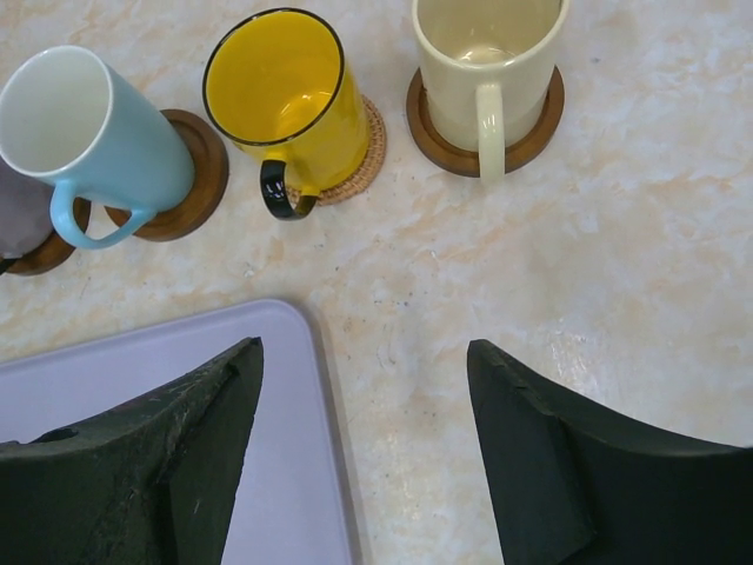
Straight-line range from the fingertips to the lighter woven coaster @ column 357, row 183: 20.8 centimeters.
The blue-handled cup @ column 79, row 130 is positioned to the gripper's left.
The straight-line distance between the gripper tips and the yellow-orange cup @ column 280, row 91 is 24.9 centimeters.
